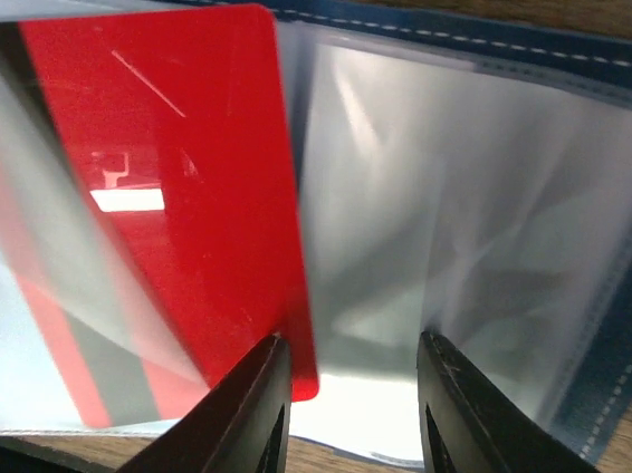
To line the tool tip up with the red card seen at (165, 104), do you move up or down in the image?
Go up.

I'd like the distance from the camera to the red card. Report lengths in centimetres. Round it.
Looks like 7 cm.

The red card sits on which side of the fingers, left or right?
The red card? left.

